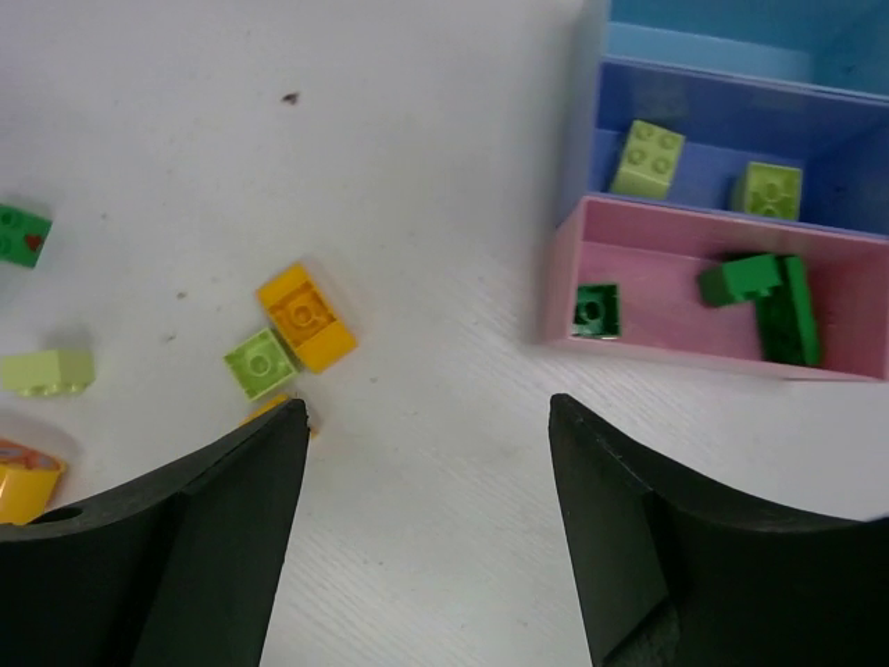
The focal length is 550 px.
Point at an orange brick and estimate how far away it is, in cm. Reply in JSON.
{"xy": [320, 339], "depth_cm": 31.6}
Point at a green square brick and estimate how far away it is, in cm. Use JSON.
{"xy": [22, 229], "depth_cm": 32.1}
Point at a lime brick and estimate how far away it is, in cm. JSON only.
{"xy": [767, 191], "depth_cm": 33.1}
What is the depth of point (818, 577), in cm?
4.6
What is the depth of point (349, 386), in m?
0.336
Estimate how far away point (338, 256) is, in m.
0.341
